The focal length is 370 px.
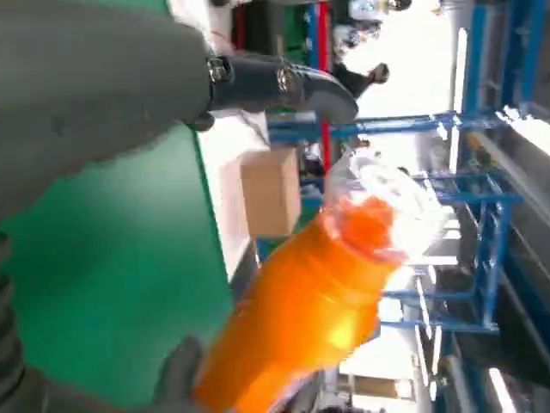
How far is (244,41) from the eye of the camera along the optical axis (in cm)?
95.1

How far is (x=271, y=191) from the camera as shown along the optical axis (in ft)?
3.306

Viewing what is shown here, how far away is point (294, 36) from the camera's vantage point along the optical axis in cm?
223.3

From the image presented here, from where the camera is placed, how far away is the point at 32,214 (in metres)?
0.360

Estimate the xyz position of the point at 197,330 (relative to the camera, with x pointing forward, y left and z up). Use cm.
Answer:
(70.9, 15.2, -24.2)

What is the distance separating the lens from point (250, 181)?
1009mm

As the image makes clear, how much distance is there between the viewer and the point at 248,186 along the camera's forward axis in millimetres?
1014

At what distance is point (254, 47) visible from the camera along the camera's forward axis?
954mm

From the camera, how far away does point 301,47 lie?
2255 millimetres

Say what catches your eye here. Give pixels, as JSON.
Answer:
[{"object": "bottle", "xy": [313, 300]}]
